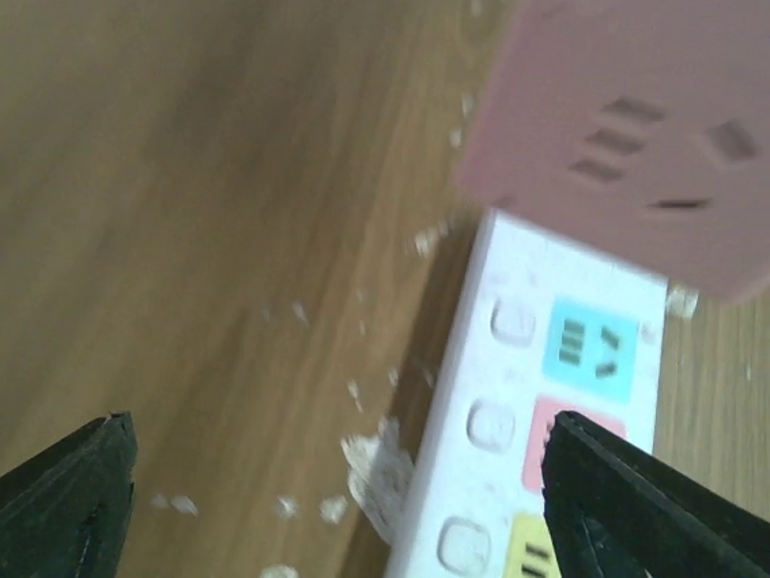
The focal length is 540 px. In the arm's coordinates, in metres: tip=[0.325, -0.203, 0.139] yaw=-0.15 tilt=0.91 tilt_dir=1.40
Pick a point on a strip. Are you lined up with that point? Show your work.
Strip: pixel (553, 376)
Spot straight below the gripper: (329, 488)
Offset right in the image ≈ 0.085 m
Offset up in the image ≈ 0.037 m
Image right, in the arm's axes = (cos(yaw), sin(yaw)) = (cos(-0.15), sin(-0.15)) = (0.989, -0.149)
Image up, in the arm's axes = (-sin(yaw), cos(yaw)) = (0.149, 0.989)
Move = offset right × image right + offset up × image up = 0.085 × (0.989, -0.149) + 0.037 × (0.149, 0.989) = (0.090, 0.024) m
Goal = tip + move = (0.325, -0.203) + (0.090, 0.024) = (0.415, -0.179) m
Distance to move = √(0.090² + 0.024²) = 0.093 m
Lined up (within 0.02 m)? 0.093 ≥ 0.02, so no
